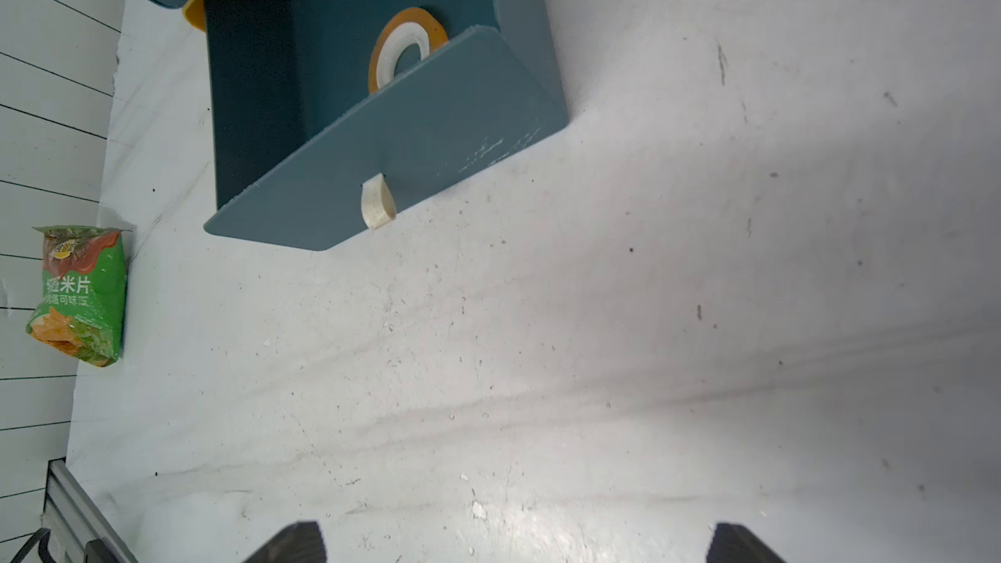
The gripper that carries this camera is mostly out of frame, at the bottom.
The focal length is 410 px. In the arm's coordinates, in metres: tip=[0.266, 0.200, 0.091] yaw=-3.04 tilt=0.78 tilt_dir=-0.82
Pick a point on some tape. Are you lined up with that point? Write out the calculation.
Tape: at (414, 29)
Where the gripper would land if lowered straight down: (620, 476)
Error right in the image ~ -0.102 m
Error up in the image ~ 0.206 m
Image right, in the arm's axes = (cos(yaw), sin(yaw)) = (cos(-3.04), sin(-3.04)) = (-0.995, -0.101)
Image up, in the arm's axes = (-sin(yaw), cos(yaw)) = (0.101, -0.995)
Move = error right * image right + error up * image up = -0.102 * (-0.995, -0.101) + 0.206 * (0.101, -0.995) = (0.122, -0.195) m
Goal = tip + move = (0.266, 0.200) + (0.122, -0.195) = (0.388, 0.005) m
Length of the move = sqrt(0.122**2 + (-0.195)**2) = 0.230 m
Lined up (within 0.02 m)? 0.230 >= 0.02, so no
